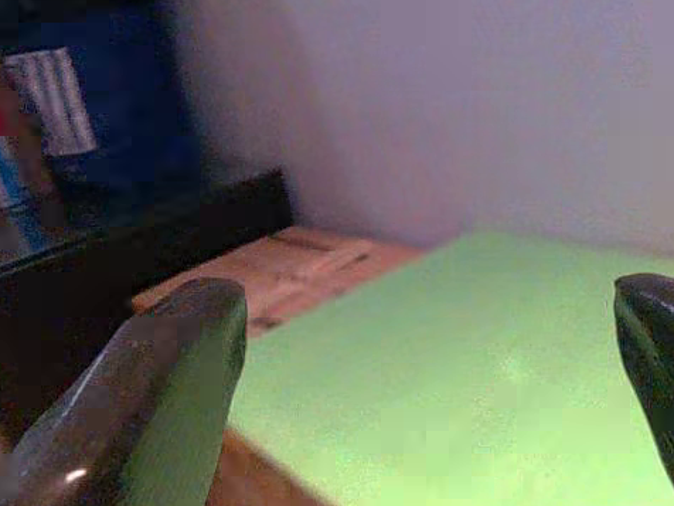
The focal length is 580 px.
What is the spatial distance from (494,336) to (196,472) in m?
0.459

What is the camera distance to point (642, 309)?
87 millimetres

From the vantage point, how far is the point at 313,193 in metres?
0.986

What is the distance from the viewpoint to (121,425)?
63 mm

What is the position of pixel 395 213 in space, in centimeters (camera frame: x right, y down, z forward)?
(9.1, -6.0, 86.8)

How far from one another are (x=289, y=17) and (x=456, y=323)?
0.569m

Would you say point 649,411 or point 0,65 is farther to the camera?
point 0,65

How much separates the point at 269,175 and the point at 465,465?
2.335 ft

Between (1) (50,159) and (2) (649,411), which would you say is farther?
(1) (50,159)

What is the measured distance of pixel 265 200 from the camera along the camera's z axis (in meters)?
0.994

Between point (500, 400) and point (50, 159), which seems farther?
point (50, 159)

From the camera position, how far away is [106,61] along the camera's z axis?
101.0 centimetres

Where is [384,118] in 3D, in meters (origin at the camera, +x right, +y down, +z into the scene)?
(0.069, -0.192, 0.819)

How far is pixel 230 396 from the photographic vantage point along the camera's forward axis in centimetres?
9.6

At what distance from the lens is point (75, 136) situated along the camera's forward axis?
1.033m

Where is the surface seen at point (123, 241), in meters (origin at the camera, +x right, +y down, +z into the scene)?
(-0.305, -0.016, 0.855)

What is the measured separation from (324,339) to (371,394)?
11.1 cm

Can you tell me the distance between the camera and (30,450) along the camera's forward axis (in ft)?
0.203

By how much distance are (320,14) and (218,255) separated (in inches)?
15.90

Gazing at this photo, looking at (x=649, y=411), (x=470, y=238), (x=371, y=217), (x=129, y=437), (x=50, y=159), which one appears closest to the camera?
(x=129, y=437)

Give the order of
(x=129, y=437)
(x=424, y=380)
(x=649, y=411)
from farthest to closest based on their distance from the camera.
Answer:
(x=424, y=380)
(x=649, y=411)
(x=129, y=437)

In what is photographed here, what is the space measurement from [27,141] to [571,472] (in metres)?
1.070

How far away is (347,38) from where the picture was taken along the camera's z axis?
813 millimetres
